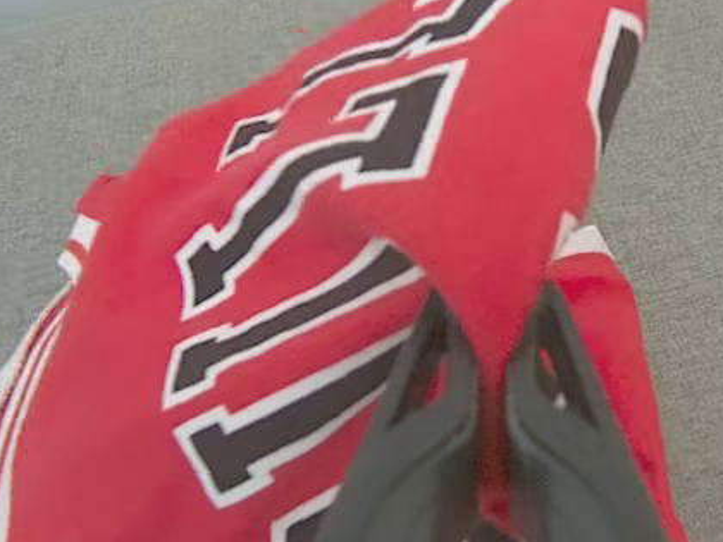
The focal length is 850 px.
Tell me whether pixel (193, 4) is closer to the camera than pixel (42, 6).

Yes

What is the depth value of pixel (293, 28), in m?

The estimated depth of pixel (293, 28) from the camera is 0.322 metres.

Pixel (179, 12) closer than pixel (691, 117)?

No

